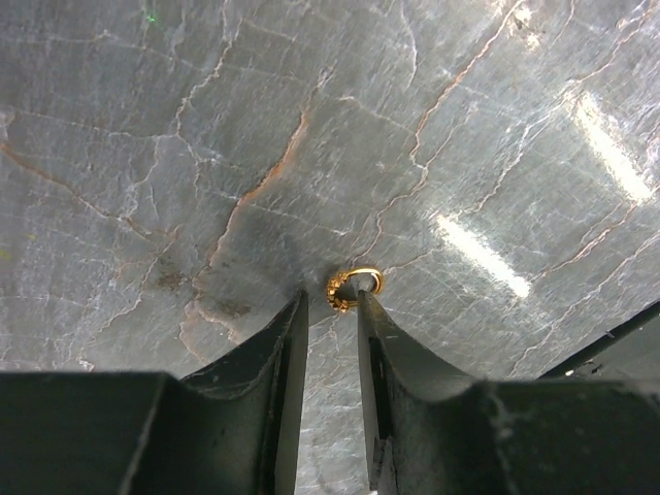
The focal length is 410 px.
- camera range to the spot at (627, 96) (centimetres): 12.2
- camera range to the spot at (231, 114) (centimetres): 10.7
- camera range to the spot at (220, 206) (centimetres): 12.2
